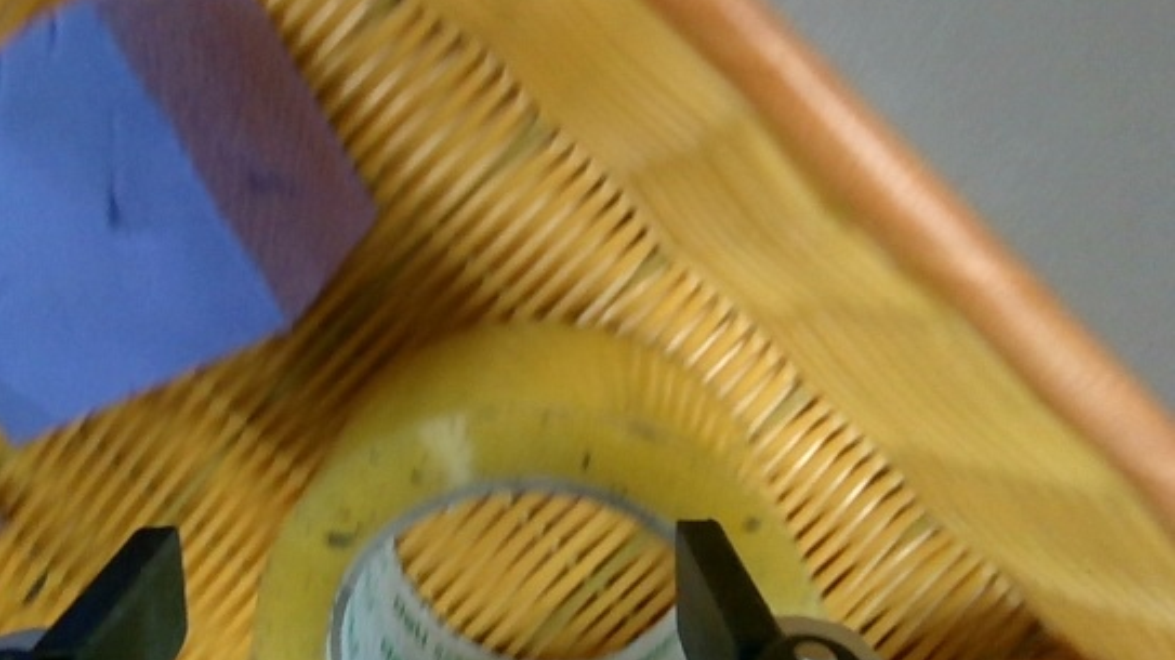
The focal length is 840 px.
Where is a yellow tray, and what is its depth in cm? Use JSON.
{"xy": [702, 165], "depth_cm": 14.6}
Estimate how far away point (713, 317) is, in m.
0.187
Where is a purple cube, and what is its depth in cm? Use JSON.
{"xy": [74, 217], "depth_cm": 13.0}
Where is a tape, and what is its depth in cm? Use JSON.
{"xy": [529, 555], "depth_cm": 20.5}
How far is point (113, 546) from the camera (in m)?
0.213
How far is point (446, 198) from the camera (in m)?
0.185
